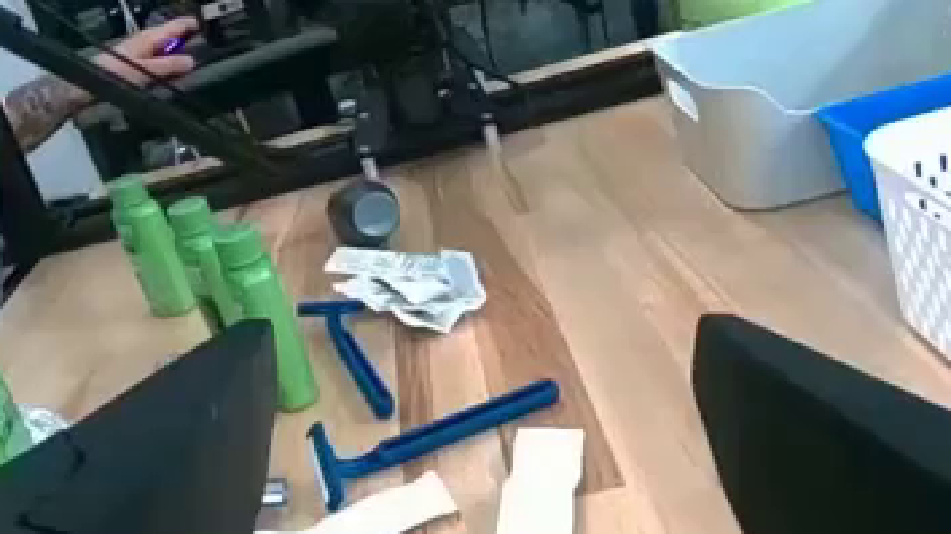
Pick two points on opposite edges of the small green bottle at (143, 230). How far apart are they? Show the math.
Actual size ≈ 9.9 cm
Opposite edges: (122, 177), (177, 314)
Size in the image = √((177 - 122)² + (314 - 177)²) = 148 px
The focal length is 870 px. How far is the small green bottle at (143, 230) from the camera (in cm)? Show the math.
Depth = focal length · actual size / size in the image = 870 · 9.9 / 148 = 58.2 cm
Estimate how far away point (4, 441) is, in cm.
38.6
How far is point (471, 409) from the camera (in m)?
0.40
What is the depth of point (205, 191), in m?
0.77
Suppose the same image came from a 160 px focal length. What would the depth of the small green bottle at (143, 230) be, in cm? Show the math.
Depth = focal length · actual size / size in the image = 160 · 9.9 / 148 = 10.7 cm
